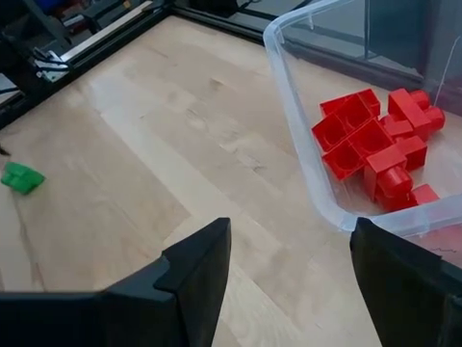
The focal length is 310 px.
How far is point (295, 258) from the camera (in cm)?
31.4
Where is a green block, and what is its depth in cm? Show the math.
Location: (22, 178)
Endpoints: (5, 170), (37, 186)
Apparent span = sqrt((37 - 5)**2 + (186 - 170)**2) = 36 px
Physical span ~ 5.9 cm
Distance from the camera = focal length * physical span / apparent span = 310 * 5.9 / 36 = 50.8 cm
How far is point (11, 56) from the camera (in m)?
0.613
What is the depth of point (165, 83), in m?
0.596
